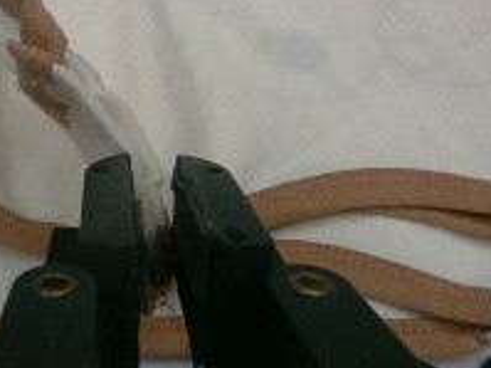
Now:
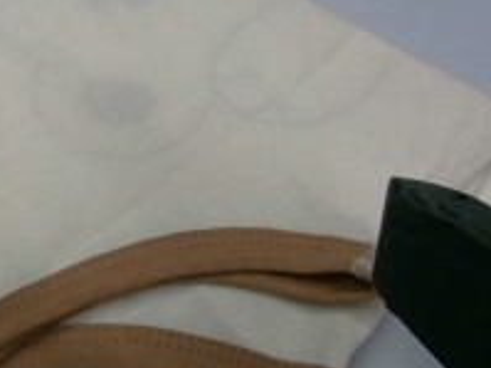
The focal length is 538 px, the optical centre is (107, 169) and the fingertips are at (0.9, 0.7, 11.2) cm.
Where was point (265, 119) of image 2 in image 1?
[434, 77]
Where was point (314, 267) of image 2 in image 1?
out of view
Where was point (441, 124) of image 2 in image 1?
out of view
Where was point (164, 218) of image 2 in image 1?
[345, 155]
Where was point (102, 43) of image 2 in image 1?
out of view
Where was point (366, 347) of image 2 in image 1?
out of view
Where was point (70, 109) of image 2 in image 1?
[249, 54]
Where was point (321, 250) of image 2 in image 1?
out of view
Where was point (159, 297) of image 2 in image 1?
[343, 223]
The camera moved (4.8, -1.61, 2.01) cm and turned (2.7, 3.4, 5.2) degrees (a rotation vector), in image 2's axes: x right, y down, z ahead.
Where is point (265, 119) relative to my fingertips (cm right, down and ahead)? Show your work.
In image 1: (434, 77)
Lens distortion: small
Corrected for the turn = (434, 77) rotated by (-2.7, -3.4, -5.2) degrees = (381, 79)
Shift in x = 381 - 265 = 116 px
Pixels from centre = 381 - 107 = 274 px
Depth = (focal length * move right - pixels from centre * move ahead) / shift = (538 * 4.8 - 274 * 2.01) / 116 = (2582.4 - 550.74) / 116 = 2031.66 / 116 = 17.5 cm
Right of the camera = (x - centre x) * depth / focal length = (265 - 107) * 17.5 / 538 = 5.1 cm
Down from the camera = (y - centre y) * depth / focal length = (119 - 169) * 17.5 / 538 = -1.6 cm
From the fingertips = (right, down, depth) - fingertips = (5.1, -1.6, 17.5) - (0.9, 0.7, 11.2) = (4.2, -2.3, 6.3) cm
Is that point where the fingertips would close? no
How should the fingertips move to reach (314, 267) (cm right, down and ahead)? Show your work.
In image 1: out of view, so can't triangulate
Estimated depth ≈ 13.5 cm
Right of the camera = (x - centre x) * depth / focal length = (314 - 107) * 13.5 / 538 = 5.2 cm
Down from the camera = (y - centre y) * depth / focal length = (267 - 169) * 13.5 / 538 = 2.5 cm
From the fingertips = (right, down, depth) - fingertips = (5.2, 2.5, 13.5) - (0.9, 0.7, 11.2) = (4.3, 1.8, 2.3) cm
Is that point where the fingertips would close? no
